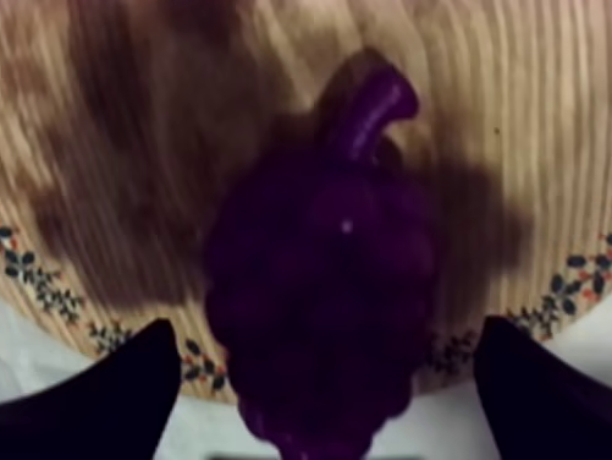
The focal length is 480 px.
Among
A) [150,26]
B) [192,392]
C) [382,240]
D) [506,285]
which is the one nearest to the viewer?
[382,240]

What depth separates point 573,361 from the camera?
0.173 meters

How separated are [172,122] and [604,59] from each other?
0.424 ft

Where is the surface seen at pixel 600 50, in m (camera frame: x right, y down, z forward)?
(0.084, -0.053, 0.111)

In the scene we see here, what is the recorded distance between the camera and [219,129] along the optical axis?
13.6 cm

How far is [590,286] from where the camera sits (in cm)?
14.3

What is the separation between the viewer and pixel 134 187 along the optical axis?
0.146m

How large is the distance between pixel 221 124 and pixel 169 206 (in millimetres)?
33

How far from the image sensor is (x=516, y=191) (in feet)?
0.443

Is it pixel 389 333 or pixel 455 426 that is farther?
pixel 455 426

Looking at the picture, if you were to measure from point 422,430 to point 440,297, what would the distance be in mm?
82

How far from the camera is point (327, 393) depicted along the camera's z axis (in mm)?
115

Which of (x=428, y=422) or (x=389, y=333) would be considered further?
(x=428, y=422)

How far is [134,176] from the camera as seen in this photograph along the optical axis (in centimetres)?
14.4

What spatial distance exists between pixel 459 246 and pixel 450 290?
1.6 cm

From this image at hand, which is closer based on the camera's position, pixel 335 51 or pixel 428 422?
pixel 335 51

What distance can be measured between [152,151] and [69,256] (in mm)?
54

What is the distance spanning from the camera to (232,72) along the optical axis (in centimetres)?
12.8

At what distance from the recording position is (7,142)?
13.9 centimetres

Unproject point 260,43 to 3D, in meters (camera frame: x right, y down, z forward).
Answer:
(-0.013, -0.051, 0.123)

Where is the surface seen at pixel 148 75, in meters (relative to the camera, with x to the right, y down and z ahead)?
(-0.047, -0.045, 0.129)

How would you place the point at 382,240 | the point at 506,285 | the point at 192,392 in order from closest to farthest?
1. the point at 382,240
2. the point at 506,285
3. the point at 192,392
